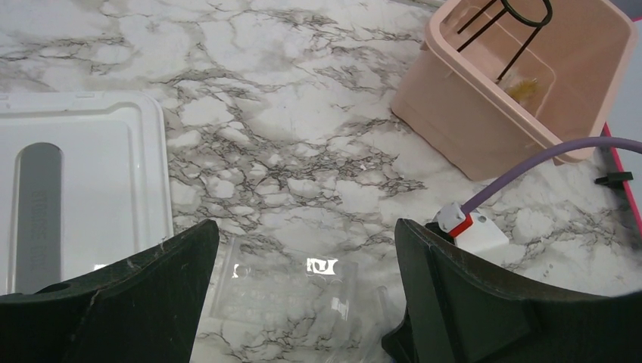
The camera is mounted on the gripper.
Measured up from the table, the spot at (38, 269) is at 17 millimetres.
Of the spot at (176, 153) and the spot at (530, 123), the spot at (530, 123) is higher.
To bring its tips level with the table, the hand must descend 216 millimetres.
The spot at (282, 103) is 0 millimetres above the table.
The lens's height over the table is 360 millimetres.
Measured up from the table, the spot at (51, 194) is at 17 millimetres.
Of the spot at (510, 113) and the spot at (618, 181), the spot at (510, 113) is higher.
